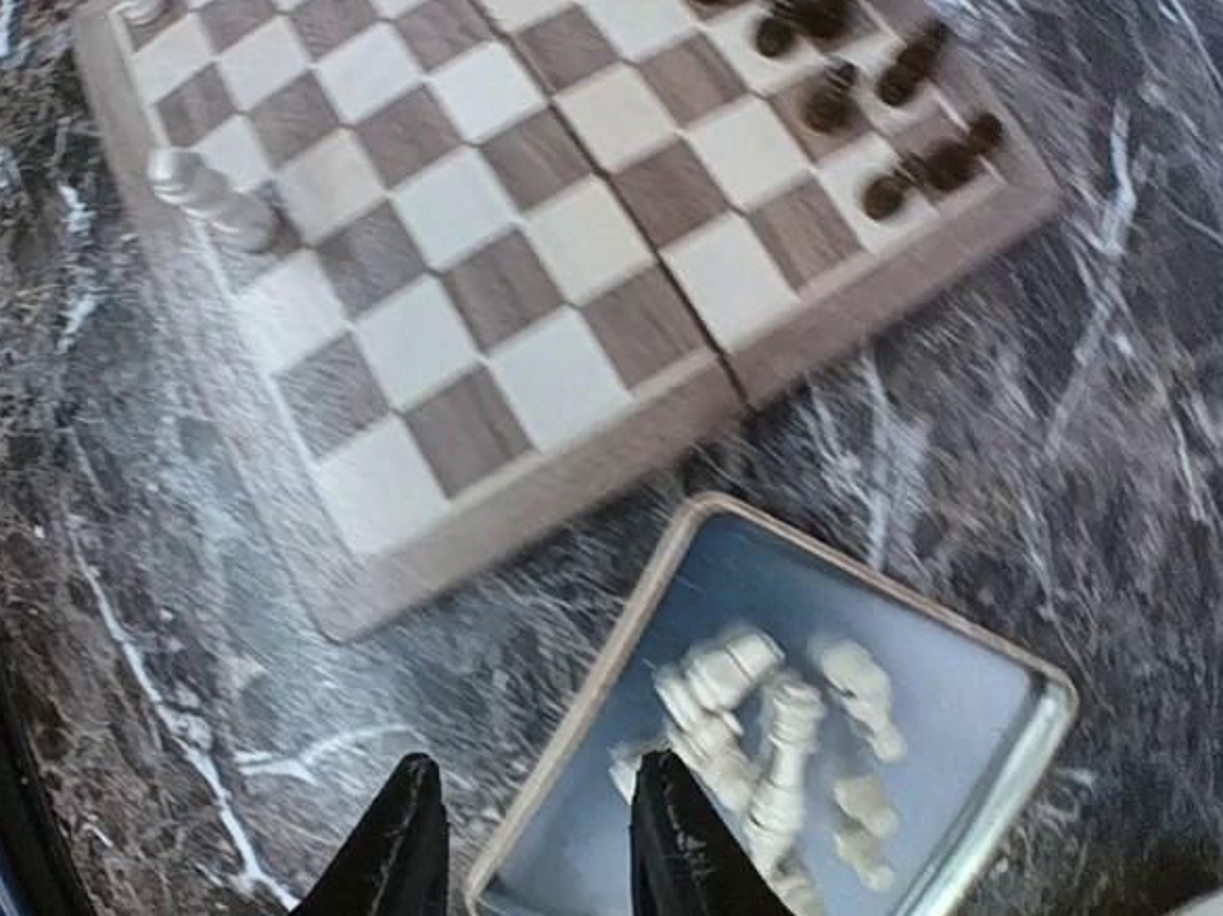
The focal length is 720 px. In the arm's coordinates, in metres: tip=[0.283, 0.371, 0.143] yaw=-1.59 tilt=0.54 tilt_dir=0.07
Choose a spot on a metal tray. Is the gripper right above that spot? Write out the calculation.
Metal tray: pixel (985, 712)
Going straight down, the gripper lands at: (562, 621)
Gap right in the image ≈ 0.153 m
Gap up in the image ≈ -0.043 m
Image right, in the arm's axes = (cos(yaw), sin(yaw)) = (cos(-1.59), sin(-1.59)) = (-0.019, -1.000)
Image up, in the arm's axes = (-sin(yaw), cos(yaw)) = (1.000, -0.019)
Move = gap right · image right + gap up · image up = 0.153 · (-0.019, -1.000) + (-0.043) · (1.000, -0.019) = (-0.046, -0.152) m
Goal = tip + move = (0.283, 0.371) + (-0.046, -0.152) = (0.237, 0.219) m
Distance to move = √((-0.046)² + (-0.152)²) = 0.159 m
Lined up (within 0.02 m)? 0.159 ≥ 0.02, so no
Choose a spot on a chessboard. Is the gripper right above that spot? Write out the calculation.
Chessboard: pixel (571, 233)
Going straight down, the gripper lands at: (562, 621)
Gap right in the image ≈ 0.004 m
Gap up in the image ≈ 0.117 m
Image right, in the arm's axes = (cos(yaw), sin(yaw)) = (cos(-1.59), sin(-1.59)) = (-0.019, -1.000)
Image up, in the arm's axes = (-sin(yaw), cos(yaw)) = (1.000, -0.019)
Move = gap right · image right + gap up · image up = 0.004 · (-0.019, -1.000) + 0.117 · (1.000, -0.019) = (0.117, -0.006) m
Goal = tip + move = (0.283, 0.371) + (0.117, -0.006) = (0.400, 0.365) m
Distance to move = √(0.117² + (-0.006)²) = 0.117 m
Lined up (within 0.02 m)? 0.117 ≥ 0.02, so no
